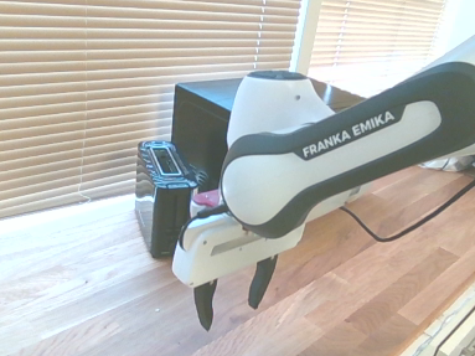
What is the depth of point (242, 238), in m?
0.62
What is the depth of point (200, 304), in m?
0.66
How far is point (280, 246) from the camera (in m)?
0.68
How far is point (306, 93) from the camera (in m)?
0.53
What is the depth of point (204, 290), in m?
0.63
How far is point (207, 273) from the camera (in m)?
0.60
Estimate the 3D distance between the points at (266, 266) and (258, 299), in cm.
6.0
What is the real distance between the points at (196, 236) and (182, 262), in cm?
3.9
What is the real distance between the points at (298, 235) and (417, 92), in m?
0.37
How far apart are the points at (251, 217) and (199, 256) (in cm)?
15.1
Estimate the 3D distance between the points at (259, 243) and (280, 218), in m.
0.21
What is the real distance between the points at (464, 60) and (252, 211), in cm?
21.1
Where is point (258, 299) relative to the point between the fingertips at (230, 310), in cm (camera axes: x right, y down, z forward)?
4.0, -1.2, 1.7
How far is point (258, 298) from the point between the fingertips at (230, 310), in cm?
4.5
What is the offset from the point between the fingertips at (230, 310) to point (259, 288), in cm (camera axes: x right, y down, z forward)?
4.2, -3.0, 0.6
